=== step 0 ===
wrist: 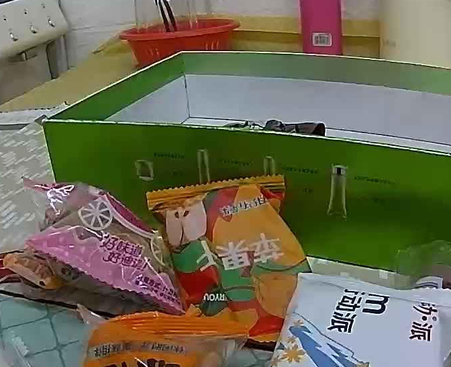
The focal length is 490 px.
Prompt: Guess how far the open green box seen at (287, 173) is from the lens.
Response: 26 cm

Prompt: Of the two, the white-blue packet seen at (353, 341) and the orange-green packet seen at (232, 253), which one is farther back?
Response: The orange-green packet

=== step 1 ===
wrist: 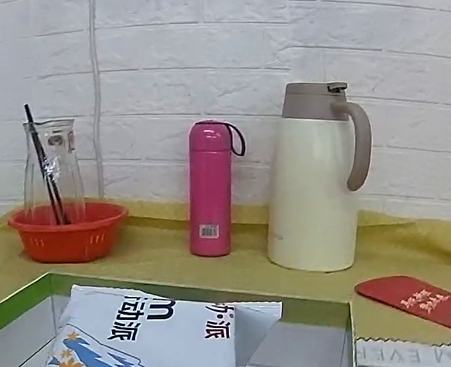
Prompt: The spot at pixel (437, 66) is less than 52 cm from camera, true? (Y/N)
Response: N

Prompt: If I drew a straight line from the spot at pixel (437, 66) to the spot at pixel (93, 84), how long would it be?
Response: 57 cm

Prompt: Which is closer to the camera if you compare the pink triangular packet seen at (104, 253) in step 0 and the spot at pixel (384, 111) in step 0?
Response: The pink triangular packet seen at (104, 253) in step 0

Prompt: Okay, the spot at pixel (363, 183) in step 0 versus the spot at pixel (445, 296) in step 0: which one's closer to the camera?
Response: The spot at pixel (445, 296) in step 0

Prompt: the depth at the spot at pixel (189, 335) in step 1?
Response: 14 cm

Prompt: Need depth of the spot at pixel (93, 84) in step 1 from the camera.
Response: 82 cm

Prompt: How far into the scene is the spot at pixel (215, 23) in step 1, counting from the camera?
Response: 78 cm

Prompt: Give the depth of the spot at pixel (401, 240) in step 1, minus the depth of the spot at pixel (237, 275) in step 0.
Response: 53 cm

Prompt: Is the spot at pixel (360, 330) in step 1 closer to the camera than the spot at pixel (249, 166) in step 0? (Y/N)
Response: N

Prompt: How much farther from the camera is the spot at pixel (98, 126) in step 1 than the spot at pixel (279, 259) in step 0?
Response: 59 cm

